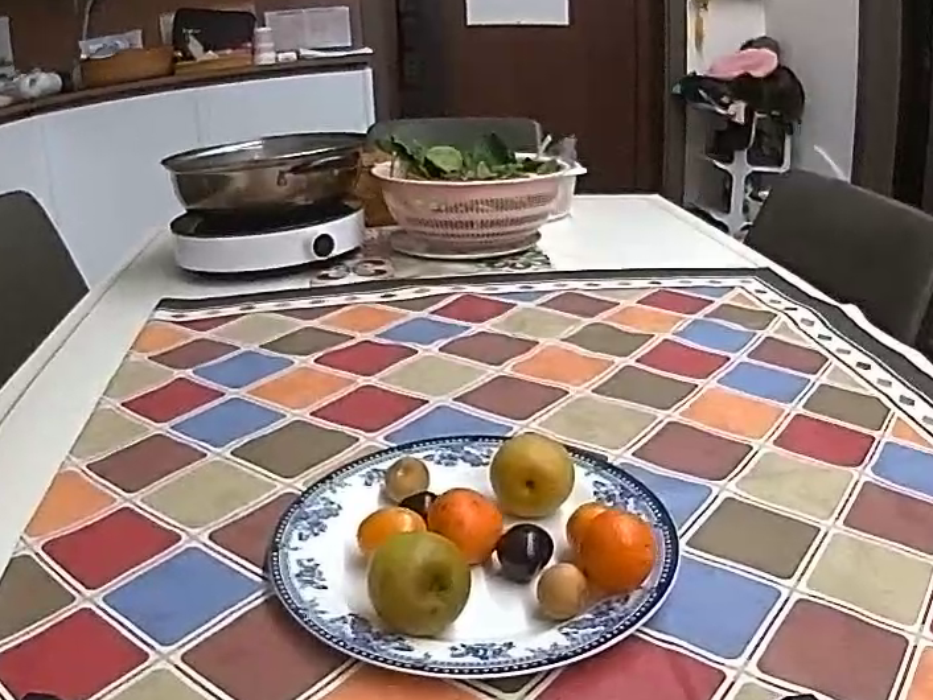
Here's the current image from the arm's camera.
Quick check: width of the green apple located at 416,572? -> 4.7 cm.
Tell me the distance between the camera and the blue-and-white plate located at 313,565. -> 42.6 cm.
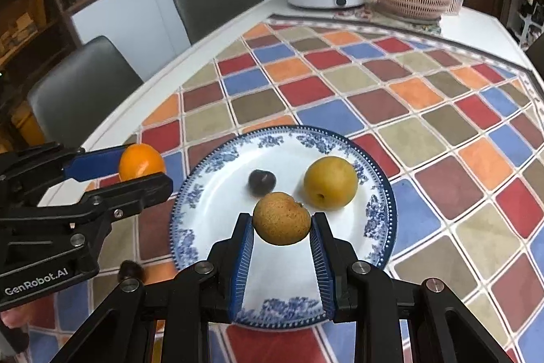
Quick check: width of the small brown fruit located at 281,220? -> 2.6 cm.
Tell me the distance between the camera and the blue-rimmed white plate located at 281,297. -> 17.8 cm.
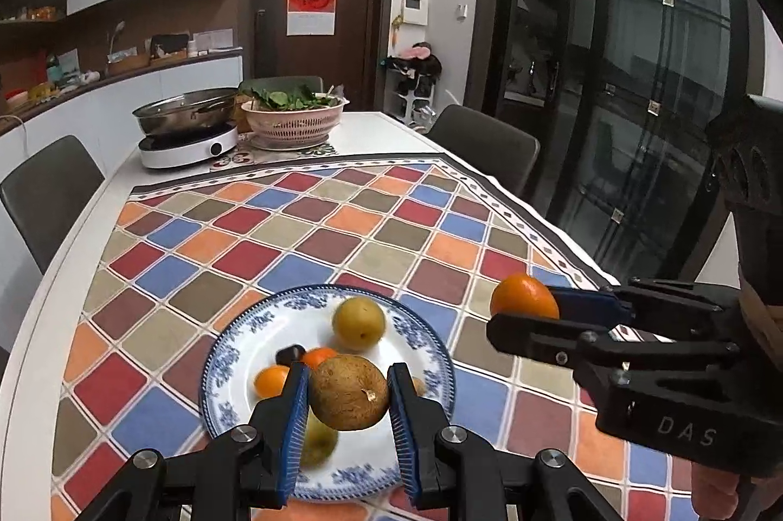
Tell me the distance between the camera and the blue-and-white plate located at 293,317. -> 32.9 cm.
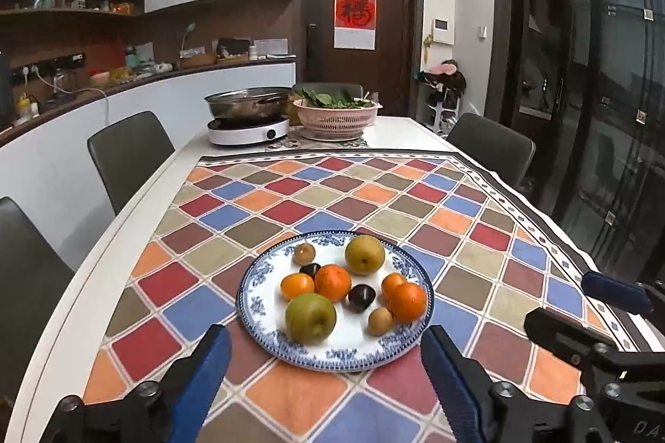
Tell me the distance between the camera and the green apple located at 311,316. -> 26.4 cm.
